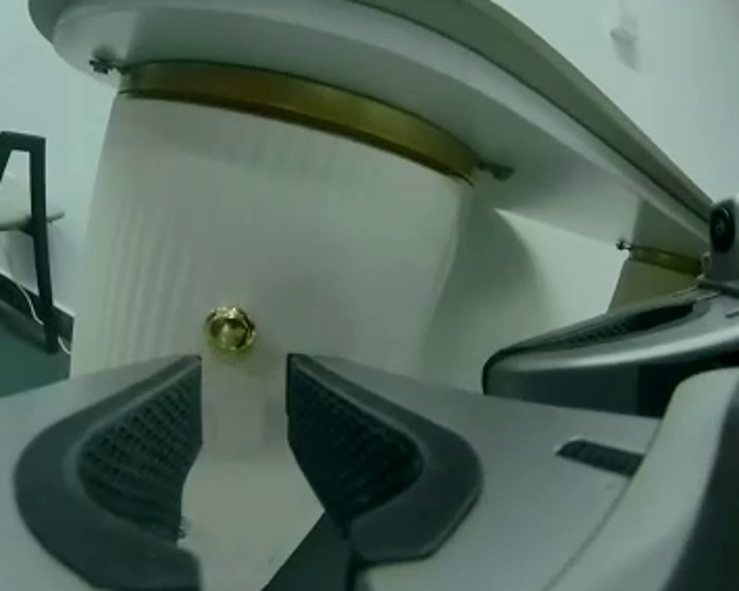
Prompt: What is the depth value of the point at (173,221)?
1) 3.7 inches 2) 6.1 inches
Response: 2

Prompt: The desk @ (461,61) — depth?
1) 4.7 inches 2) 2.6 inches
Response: 1

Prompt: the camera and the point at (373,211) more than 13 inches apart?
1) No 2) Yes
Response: 1

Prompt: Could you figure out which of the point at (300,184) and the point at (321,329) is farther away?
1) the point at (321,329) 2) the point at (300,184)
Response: 1

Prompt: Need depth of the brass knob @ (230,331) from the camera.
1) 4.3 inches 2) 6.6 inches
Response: 2

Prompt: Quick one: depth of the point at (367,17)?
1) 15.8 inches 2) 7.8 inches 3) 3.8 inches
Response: 3

